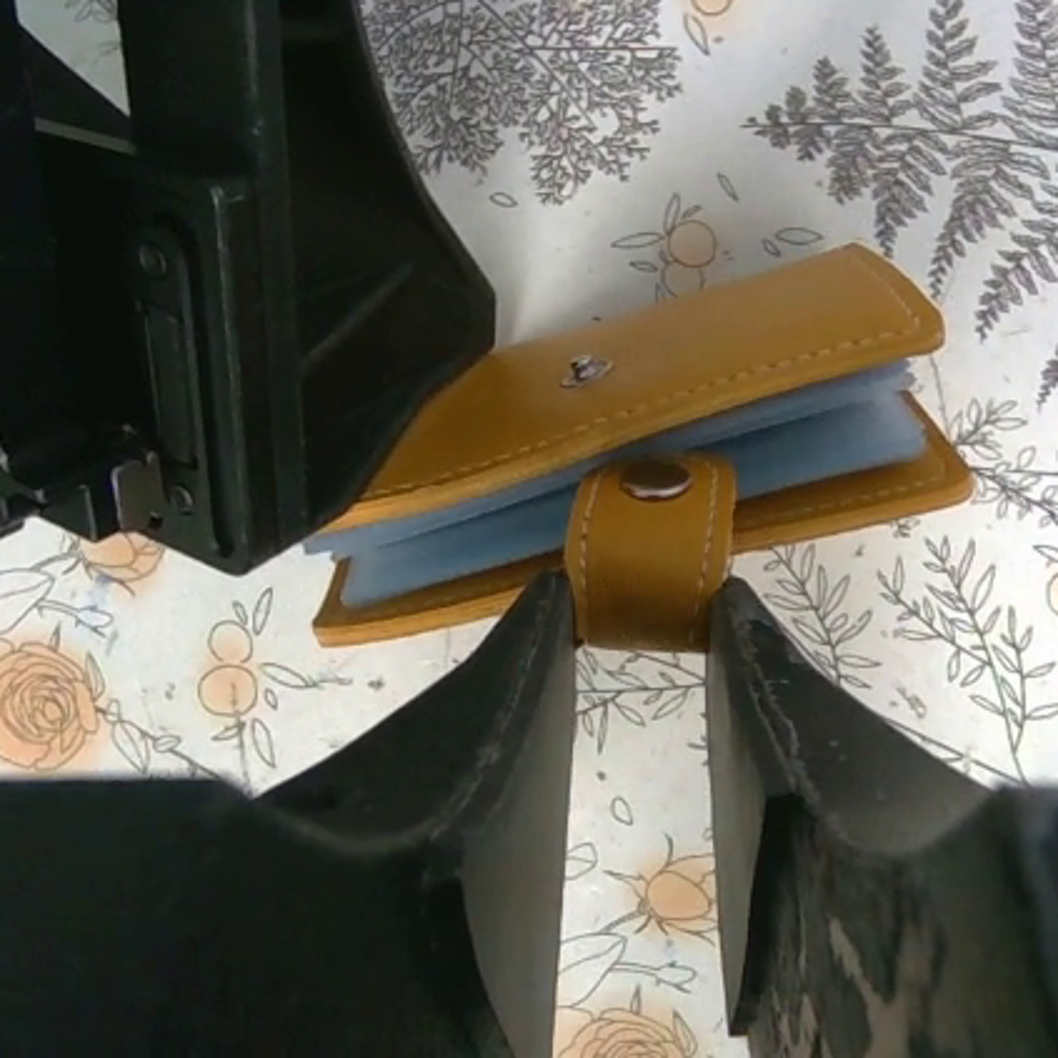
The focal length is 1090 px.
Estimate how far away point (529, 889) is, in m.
0.086
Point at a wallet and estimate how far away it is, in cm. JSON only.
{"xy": [729, 393], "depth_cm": 15.4}
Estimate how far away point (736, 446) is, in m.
0.162
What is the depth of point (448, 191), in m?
0.228
